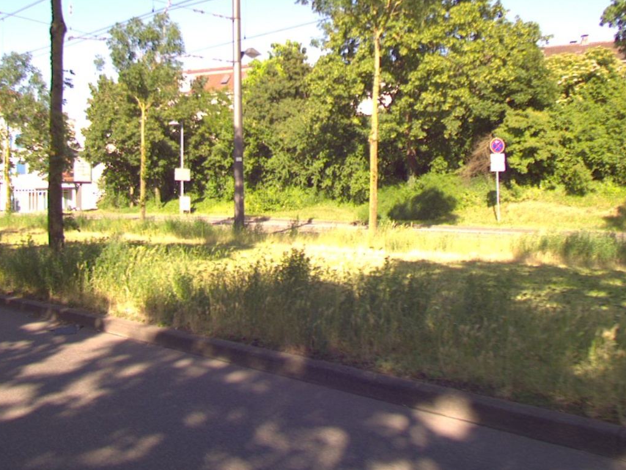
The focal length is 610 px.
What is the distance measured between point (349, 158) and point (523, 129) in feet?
35.3

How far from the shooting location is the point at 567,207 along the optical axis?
2497 cm

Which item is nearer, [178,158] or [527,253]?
[527,253]

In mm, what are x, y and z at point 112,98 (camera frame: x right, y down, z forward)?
(-15759, -10391, 46402)

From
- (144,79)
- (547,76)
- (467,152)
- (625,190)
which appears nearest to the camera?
(144,79)

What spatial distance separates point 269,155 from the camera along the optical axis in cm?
4075

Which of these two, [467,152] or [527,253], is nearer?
[527,253]

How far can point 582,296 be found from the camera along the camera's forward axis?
799cm

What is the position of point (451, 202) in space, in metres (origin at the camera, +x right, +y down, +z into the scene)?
(6.28, -1.46, 28.21)

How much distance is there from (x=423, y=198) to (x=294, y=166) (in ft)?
42.4

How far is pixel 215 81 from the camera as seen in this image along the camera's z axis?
68.0 meters

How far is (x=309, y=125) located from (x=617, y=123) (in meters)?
16.6

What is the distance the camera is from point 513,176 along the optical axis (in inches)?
1073

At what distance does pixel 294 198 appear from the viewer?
38573 millimetres

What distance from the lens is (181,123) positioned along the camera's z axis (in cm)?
4004

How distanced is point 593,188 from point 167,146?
2673 centimetres

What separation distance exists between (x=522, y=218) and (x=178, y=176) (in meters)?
23.3

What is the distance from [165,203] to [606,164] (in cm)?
3067

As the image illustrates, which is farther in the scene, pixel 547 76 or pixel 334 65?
pixel 334 65

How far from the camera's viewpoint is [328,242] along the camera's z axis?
15889mm

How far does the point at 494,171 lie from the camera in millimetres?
29520

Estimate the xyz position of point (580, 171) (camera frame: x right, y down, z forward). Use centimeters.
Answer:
(1019, -240, 2387)

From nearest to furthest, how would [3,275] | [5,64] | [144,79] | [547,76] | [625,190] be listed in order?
[3,275], [144,79], [625,190], [547,76], [5,64]
